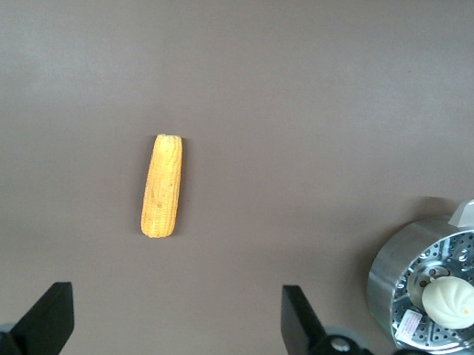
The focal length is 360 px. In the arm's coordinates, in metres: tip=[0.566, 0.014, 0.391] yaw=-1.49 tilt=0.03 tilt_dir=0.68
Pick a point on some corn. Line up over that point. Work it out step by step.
Corn: at (161, 189)
Spot straight below the gripper: (199, 179)
Gap right in the picture ≈ -0.053 m
Gap up in the picture ≈ -0.007 m
Picture right, in the arm's axes = (cos(yaw), sin(yaw)) = (cos(-1.49), sin(-1.49)) = (0.081, -0.997)
Picture up, in the arm's axes = (-sin(yaw), cos(yaw)) = (0.997, 0.081)
Move = gap right · picture right + gap up · picture up = -0.053 · (0.081, -0.997) + (-0.007) · (0.997, 0.081) = (-0.011, 0.052) m
Goal = tip + move = (0.566, 0.014) + (-0.011, 0.052) = (0.555, 0.066) m
Distance to move = √((-0.011)² + 0.052²) = 0.053 m
Lined up before moving (within 0.02 m)? 0.053 ≥ 0.02, so no
